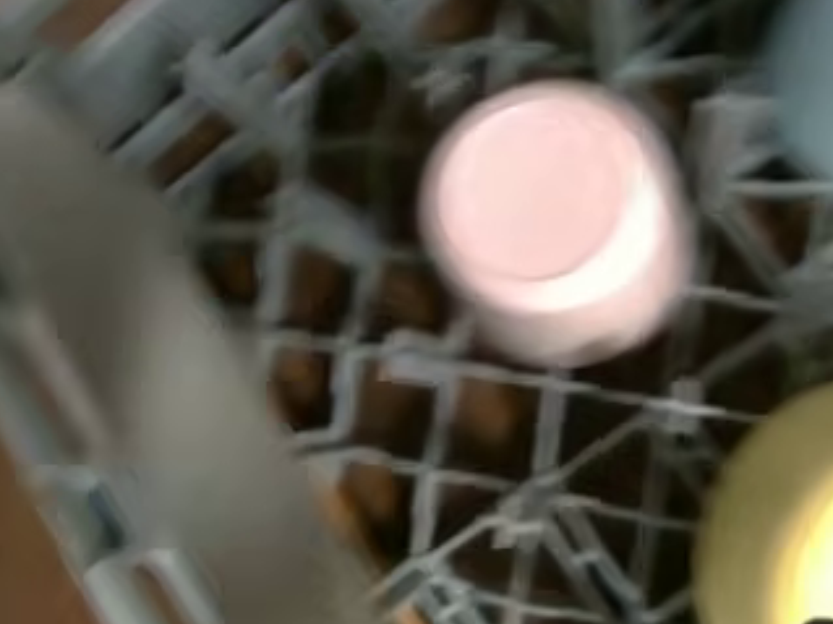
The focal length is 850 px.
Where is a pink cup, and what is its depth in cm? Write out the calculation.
Pixel: (557, 228)
Opposite edges: (449, 278), (671, 167)
Size in the image = √((671 − 449)² + (278 − 167)²) = 248 px
True size ≈ 6.1 cm
Distance = focal length × true size / size in the image = 850 × 6.1 / 248 = 20.9 cm
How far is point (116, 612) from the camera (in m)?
0.24
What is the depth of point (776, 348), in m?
0.28
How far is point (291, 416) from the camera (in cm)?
33.2
